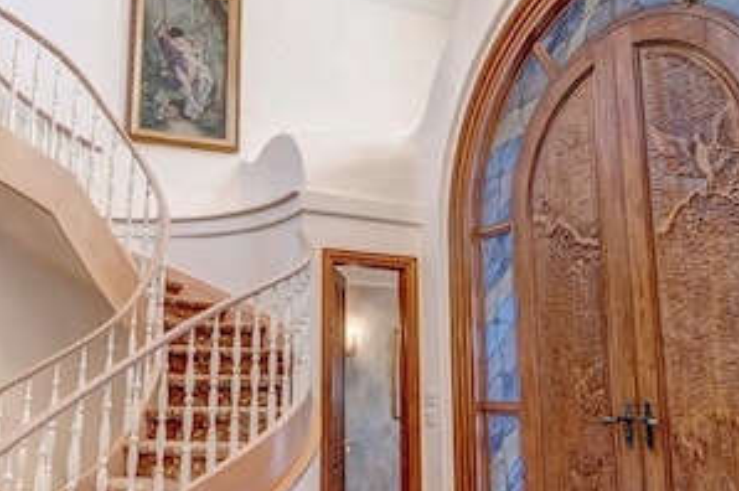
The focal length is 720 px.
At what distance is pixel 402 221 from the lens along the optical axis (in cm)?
496

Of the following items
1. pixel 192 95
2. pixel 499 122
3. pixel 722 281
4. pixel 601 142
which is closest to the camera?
pixel 722 281

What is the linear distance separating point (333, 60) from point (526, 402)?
4309 millimetres

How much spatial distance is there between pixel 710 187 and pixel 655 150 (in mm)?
342

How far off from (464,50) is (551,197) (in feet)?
4.23

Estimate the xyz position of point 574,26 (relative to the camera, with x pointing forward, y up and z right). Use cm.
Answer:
(408, 120, 110)

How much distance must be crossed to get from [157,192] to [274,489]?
86.4 inches

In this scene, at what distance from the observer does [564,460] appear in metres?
3.83

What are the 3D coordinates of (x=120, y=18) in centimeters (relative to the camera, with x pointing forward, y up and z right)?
(623, 200, -221)

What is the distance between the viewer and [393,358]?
678cm

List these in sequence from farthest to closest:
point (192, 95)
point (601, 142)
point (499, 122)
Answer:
point (192, 95) > point (499, 122) > point (601, 142)

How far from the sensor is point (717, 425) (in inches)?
124

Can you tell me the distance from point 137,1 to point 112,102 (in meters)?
0.97

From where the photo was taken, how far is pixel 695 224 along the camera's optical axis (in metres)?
3.32

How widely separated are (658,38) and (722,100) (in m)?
0.48

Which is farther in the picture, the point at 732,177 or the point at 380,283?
the point at 380,283

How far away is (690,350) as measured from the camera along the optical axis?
328cm

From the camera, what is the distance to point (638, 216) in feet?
11.6

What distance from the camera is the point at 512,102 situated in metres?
4.49

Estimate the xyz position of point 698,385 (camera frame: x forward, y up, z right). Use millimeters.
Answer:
(3238, -602, 1398)

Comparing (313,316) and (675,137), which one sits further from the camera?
(313,316)

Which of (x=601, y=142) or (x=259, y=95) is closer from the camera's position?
(x=601, y=142)

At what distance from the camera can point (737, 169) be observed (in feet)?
10.4
